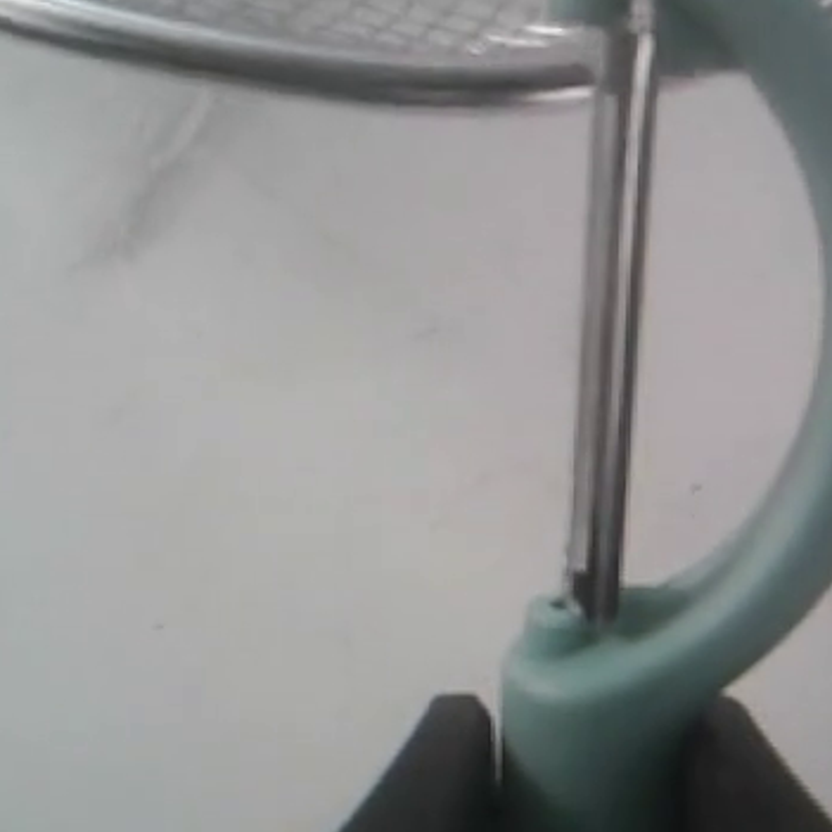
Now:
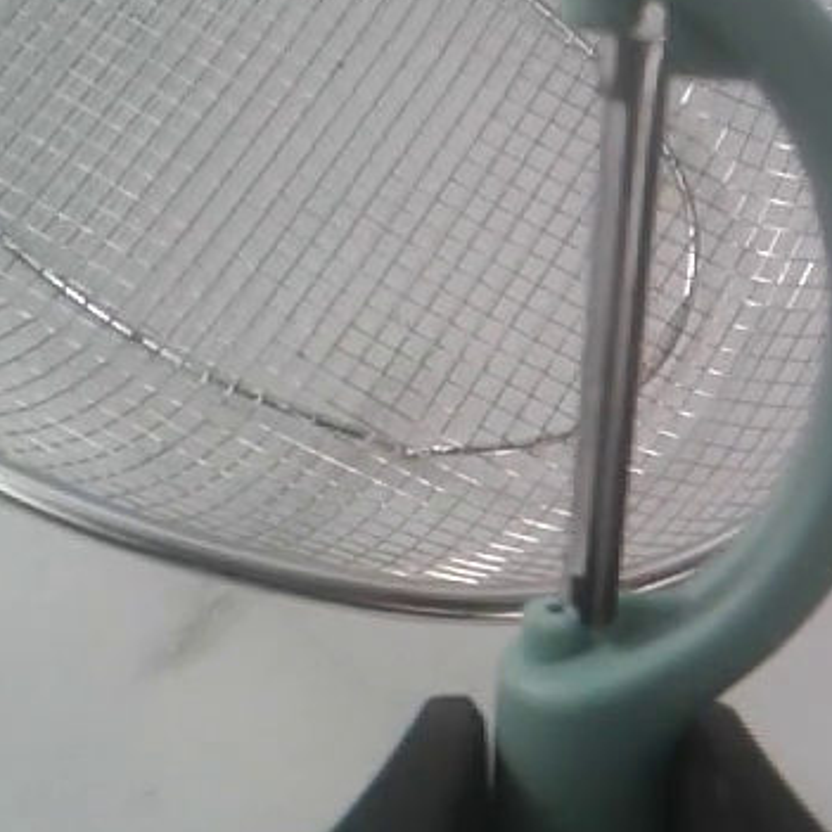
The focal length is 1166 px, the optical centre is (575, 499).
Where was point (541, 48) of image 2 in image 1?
out of view
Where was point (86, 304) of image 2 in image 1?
out of view
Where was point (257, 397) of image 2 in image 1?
out of view
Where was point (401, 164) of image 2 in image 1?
out of view
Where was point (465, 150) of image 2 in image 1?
out of view
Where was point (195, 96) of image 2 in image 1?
out of view
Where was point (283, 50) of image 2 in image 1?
out of view
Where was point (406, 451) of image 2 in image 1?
out of view
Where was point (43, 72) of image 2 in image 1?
out of view
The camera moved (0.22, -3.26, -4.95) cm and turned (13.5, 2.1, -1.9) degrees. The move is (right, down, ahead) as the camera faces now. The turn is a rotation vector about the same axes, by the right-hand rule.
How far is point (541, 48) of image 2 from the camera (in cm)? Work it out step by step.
In image 1: out of view, so can't triangulate
Depth by eye ~ 29.4 cm
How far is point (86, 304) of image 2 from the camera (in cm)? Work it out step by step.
In image 1: out of view, so can't triangulate
Depth by eye ~ 27.6 cm
